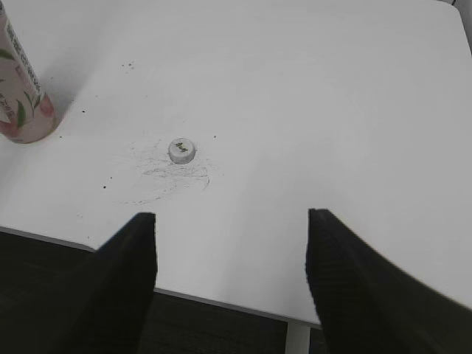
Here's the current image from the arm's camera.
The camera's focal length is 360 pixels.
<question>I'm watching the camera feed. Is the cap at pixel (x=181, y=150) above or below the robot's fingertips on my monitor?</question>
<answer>In the 2D image, the cap at pixel (x=181, y=150) is above the robot's fingertips.</answer>
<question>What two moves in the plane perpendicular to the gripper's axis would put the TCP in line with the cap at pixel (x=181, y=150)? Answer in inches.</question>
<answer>It's 2.2 inches to the left and 3.3 inches down.</answer>
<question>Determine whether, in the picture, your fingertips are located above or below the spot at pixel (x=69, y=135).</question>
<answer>In the picture, the fingertips are below the spot at pixel (x=69, y=135).</answer>
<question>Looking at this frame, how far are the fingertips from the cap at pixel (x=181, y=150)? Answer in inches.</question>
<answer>It measures 12.0 inches.</answer>
